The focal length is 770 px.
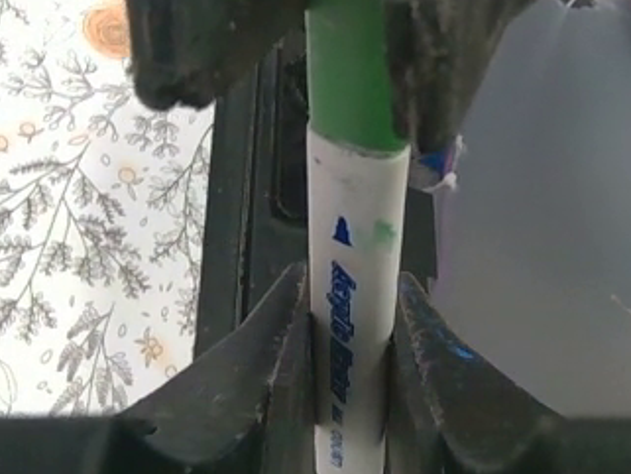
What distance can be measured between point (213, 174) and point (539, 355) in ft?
0.79

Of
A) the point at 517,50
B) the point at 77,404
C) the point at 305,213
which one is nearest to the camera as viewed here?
the point at 77,404

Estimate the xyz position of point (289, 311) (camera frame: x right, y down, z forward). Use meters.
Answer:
(-0.004, 0.011, 0.115)

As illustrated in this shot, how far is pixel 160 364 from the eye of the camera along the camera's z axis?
14.90 inches

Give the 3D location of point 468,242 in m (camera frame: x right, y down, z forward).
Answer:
(0.103, 0.004, 0.516)

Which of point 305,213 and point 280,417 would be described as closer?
point 280,417

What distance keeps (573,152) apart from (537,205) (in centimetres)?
8.4

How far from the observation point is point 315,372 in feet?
0.41

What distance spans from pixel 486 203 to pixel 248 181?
7.23 inches

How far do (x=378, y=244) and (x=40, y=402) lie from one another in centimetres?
28.1

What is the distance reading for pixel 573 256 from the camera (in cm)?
56.2

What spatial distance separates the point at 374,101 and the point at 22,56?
14.95 inches

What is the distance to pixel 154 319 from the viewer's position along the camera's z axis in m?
0.39

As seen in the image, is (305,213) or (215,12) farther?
(305,213)

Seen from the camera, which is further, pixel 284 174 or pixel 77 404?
pixel 284 174

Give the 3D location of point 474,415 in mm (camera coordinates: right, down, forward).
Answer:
(16, 18, 78)

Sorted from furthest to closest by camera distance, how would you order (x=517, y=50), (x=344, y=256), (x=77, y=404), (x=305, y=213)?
(x=517, y=50) → (x=305, y=213) → (x=77, y=404) → (x=344, y=256)

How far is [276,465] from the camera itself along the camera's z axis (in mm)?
74

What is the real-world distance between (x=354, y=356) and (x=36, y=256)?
0.29 m

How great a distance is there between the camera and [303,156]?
0.47 m

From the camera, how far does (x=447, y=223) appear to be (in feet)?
1.69

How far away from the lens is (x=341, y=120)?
9.0 centimetres

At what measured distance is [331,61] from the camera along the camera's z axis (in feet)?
0.27
